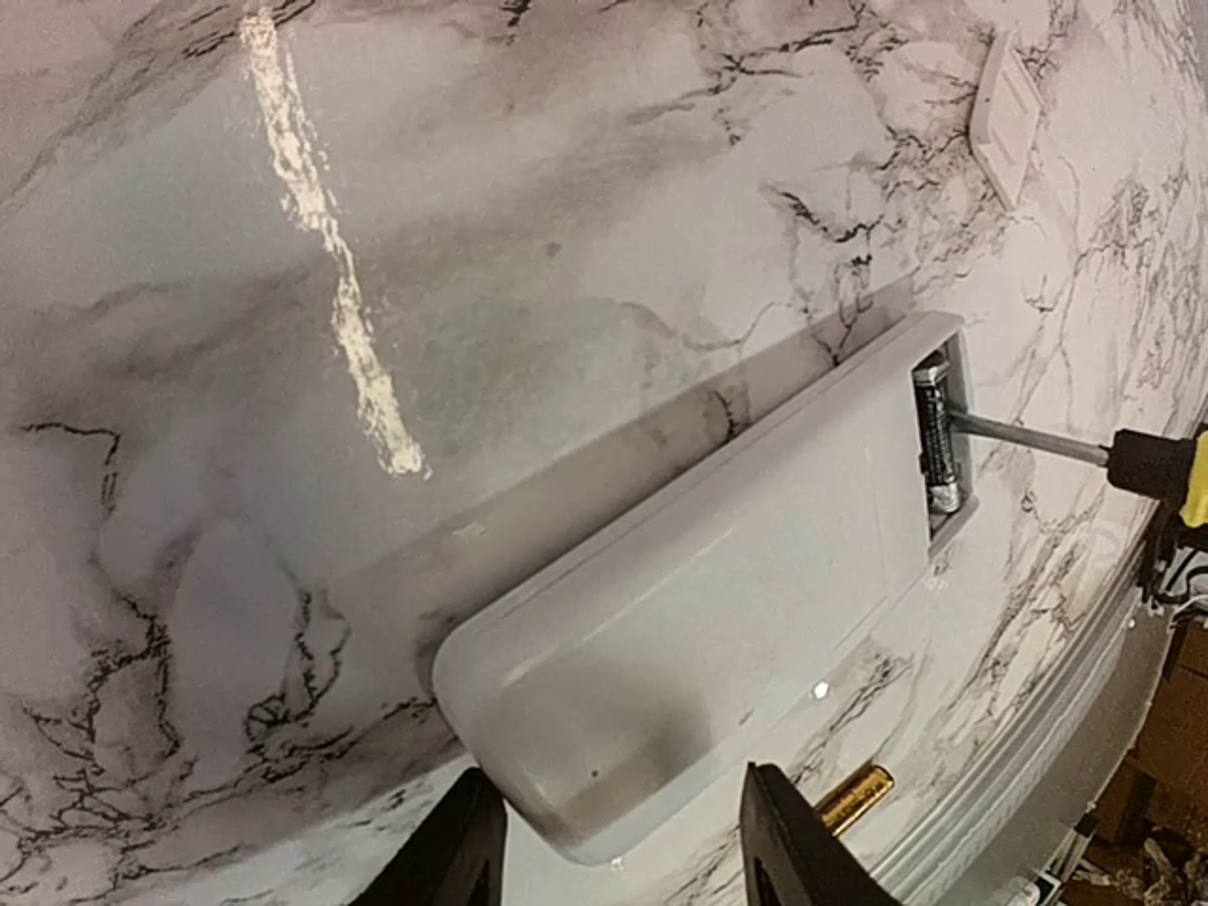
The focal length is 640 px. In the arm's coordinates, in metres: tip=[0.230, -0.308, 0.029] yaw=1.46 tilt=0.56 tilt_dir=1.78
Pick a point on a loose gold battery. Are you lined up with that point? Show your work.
Loose gold battery: pixel (854, 795)
Going straight down, the gripper lands at: (622, 797)
Error right in the image ≈ 0.093 m
Error up in the image ≈ -0.068 m
Image right, in the arm's axes = (cos(yaw), sin(yaw)) = (cos(1.46), sin(1.46)) = (0.111, 0.994)
Image up, in the arm's axes = (-sin(yaw), cos(yaw)) = (-0.994, 0.111)
Move = error right * image right + error up * image up = 0.093 * (0.111, 0.994) + (-0.068) * (-0.994, 0.111) = (0.078, 0.085) m
Target = tip + move = (0.230, -0.308) + (0.078, 0.085) = (0.308, -0.223) m
Length of the move = sqrt(0.078^2 + 0.085^2) = 0.115 m
Lined up (within 0.02 m)? 0.115 >= 0.02, so no
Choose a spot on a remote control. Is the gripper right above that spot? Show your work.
Remote control: pixel (699, 604)
Going straight down, the gripper lands at: (622, 797)
Error right in the image ≈ 0.013 m
Error up in the image ≈ 0.033 m
Image right, in the arm's axes = (cos(yaw), sin(yaw)) = (cos(1.46), sin(1.46)) = (0.111, 0.994)
Image up, in the arm's axes = (-sin(yaw), cos(yaw)) = (-0.994, 0.111)
Move = error right * image right + error up * image up = 0.013 * (0.111, 0.994) + 0.033 * (-0.994, 0.111) = (-0.031, 0.017) m
Target = tip + move = (0.230, -0.308) + (-0.031, 0.017) = (0.199, -0.291) m
Length of the move = sqrt((-0.031)^2 + 0.017^2) = 0.035 m
Lined up (within 0.02 m)? 0.035 >= 0.02, so no
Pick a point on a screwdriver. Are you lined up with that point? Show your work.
Screwdriver: pixel (1156, 459)
Going straight down, the gripper lands at: (622, 797)
Error right in the image ≈ 0.097 m
Error up in the image ≈ 0.051 m
Image right, in the arm's axes = (cos(yaw), sin(yaw)) = (cos(1.46), sin(1.46)) = (0.111, 0.994)
Image up, in the arm's axes = (-sin(yaw), cos(yaw)) = (-0.994, 0.111)
Move = error right * image right + error up * image up = 0.097 * (0.111, 0.994) + 0.051 * (-0.994, 0.111) = (-0.040, 0.102) m
Target = tip + move = (0.230, -0.308) + (-0.040, 0.102) = (0.190, -0.206) m
Length of the move = sqrt((-0.040)^2 + 0.102^2) = 0.110 m
Lined up (within 0.02 m)? 0.110 >= 0.02, so no
